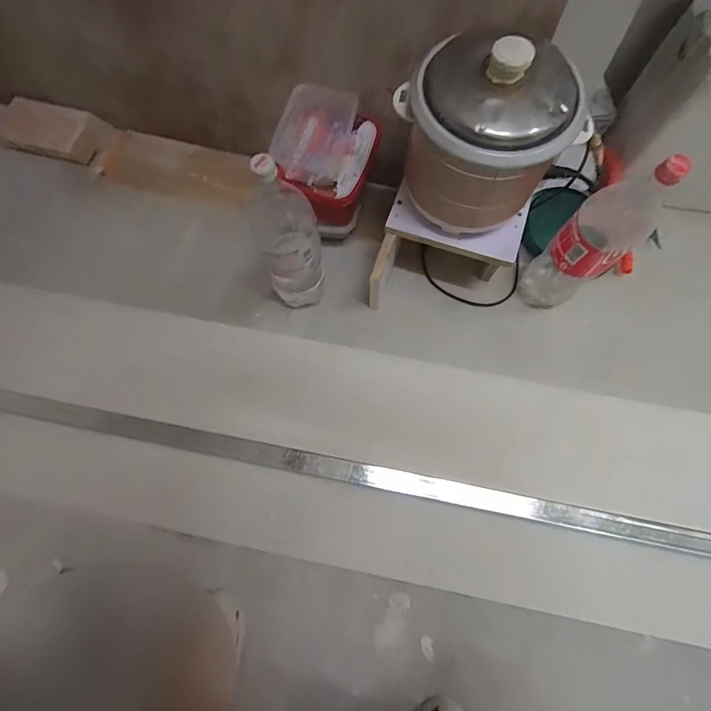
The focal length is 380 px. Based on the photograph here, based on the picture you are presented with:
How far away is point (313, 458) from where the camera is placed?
0.685m

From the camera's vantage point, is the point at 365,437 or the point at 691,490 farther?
the point at 691,490

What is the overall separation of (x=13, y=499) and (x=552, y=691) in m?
0.997

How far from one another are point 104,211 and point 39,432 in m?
0.535

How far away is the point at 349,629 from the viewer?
61.6cm

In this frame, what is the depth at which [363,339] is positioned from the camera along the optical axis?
2.358ft

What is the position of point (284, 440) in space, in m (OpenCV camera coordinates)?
(-0.129, 0.154, 0.692)

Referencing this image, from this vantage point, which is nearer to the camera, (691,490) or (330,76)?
(330,76)

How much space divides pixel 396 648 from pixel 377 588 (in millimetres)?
92

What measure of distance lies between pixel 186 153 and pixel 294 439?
73.8 centimetres

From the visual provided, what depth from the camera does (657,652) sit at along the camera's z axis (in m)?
0.610

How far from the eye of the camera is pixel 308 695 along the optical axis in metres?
0.578

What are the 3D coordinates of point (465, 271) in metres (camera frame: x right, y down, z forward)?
(0.227, -0.174, 0.786)

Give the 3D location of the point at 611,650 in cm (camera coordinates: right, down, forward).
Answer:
(42.5, 48.9, 63.1)

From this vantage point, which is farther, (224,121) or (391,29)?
(224,121)

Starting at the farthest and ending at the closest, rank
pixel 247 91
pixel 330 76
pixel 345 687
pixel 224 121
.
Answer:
1. pixel 224 121
2. pixel 247 91
3. pixel 330 76
4. pixel 345 687

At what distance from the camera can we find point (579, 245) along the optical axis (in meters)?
0.577

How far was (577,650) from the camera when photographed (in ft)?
2.130

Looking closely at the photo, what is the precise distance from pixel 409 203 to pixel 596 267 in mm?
323

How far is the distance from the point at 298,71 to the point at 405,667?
1023mm

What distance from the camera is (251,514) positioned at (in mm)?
650

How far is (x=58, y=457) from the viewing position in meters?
0.698

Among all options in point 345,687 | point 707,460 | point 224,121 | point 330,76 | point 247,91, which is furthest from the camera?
point 707,460
